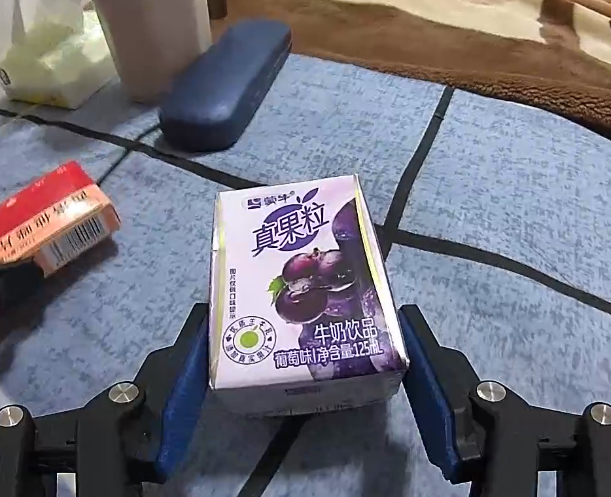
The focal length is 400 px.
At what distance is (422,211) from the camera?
18.7 cm

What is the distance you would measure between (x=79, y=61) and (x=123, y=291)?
0.682 feet

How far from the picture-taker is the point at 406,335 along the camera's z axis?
0.10m

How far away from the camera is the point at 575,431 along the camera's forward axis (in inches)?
2.62

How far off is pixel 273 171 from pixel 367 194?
52 mm

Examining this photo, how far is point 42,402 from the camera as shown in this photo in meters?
0.14

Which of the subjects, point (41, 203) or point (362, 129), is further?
point (362, 129)

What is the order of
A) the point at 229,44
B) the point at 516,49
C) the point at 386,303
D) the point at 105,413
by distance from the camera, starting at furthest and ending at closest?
the point at 516,49
the point at 229,44
the point at 386,303
the point at 105,413

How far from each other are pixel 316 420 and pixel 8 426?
99mm

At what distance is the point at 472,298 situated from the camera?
0.513 feet

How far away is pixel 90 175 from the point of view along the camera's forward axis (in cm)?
22.3

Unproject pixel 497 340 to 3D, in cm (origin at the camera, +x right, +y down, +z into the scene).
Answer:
(7.5, 3.7, 14.3)

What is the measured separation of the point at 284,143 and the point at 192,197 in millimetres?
63

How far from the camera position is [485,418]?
0.07m

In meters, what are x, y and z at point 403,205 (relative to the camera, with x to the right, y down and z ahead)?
(0.048, -0.020, 0.190)

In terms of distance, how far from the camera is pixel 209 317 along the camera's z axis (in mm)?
107

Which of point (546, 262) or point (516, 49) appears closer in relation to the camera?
point (546, 262)

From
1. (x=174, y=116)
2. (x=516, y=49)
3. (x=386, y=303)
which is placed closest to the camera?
(x=386, y=303)

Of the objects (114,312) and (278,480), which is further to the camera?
(114,312)

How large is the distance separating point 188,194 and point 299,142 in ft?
0.23

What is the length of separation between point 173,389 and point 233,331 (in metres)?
0.03

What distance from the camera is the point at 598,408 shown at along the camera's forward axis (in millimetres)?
66

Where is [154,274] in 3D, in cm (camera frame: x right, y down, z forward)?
(-6.9, 1.3, 17.5)
